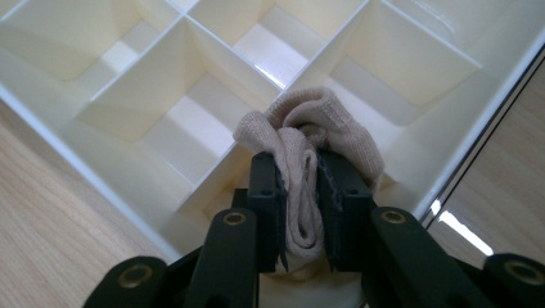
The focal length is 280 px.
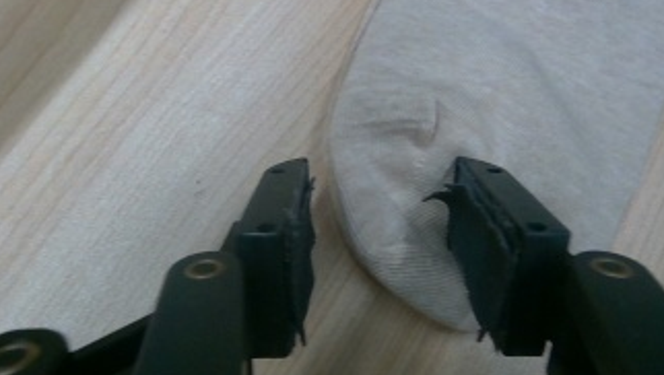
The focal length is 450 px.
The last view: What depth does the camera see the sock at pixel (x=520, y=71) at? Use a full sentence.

In camera coordinates, the sock at pixel (x=520, y=71) has a depth of 0.119 metres.

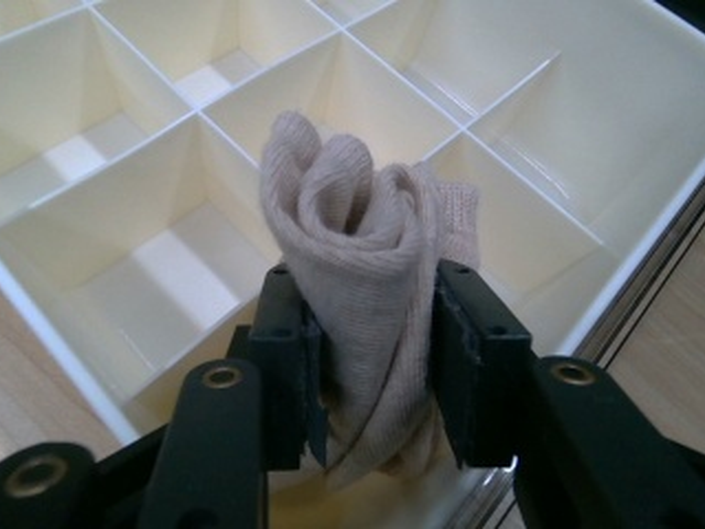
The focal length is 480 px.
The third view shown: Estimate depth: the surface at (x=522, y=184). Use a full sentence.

The surface at (x=522, y=184) lies at roughly 0.156 metres from the camera.

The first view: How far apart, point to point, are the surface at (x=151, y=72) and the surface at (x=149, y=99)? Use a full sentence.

Measured point to point, the surface at (x=151, y=72) and the surface at (x=149, y=99) are 0.017 metres apart.

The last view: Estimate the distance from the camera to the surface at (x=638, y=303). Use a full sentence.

Seen from the camera, the surface at (x=638, y=303) lies at a depth of 0.197 metres.

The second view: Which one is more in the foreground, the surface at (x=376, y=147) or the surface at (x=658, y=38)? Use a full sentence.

The surface at (x=376, y=147) and the surface at (x=658, y=38) differ in depth, and the closer of them is the surface at (x=376, y=147).

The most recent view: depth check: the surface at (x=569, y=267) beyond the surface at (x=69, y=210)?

yep

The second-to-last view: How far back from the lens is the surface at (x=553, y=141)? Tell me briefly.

The depth of the surface at (x=553, y=141) is 0.116 metres.

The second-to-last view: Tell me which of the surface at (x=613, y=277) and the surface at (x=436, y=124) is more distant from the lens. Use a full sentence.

Comparing the surface at (x=436, y=124) and the surface at (x=613, y=277), the more distant object is the surface at (x=436, y=124).

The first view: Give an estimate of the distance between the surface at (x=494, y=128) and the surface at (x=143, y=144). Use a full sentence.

The actual distance between the surface at (x=494, y=128) and the surface at (x=143, y=144) is close to 0.201 metres.

